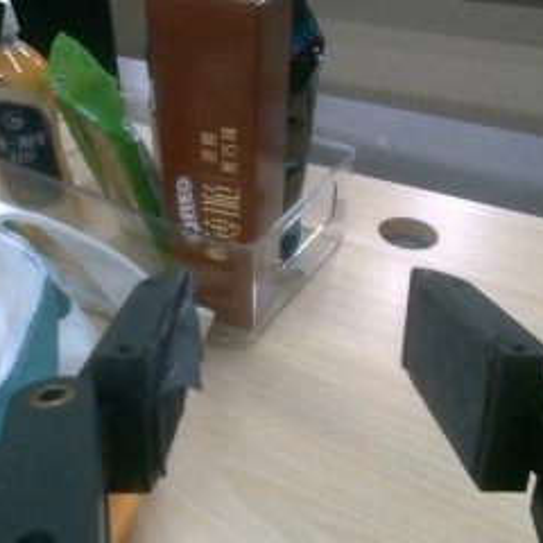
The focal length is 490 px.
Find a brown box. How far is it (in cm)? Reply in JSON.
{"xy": [218, 39], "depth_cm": 21.2}
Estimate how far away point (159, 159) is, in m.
0.263
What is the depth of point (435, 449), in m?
0.253
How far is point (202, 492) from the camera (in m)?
0.234
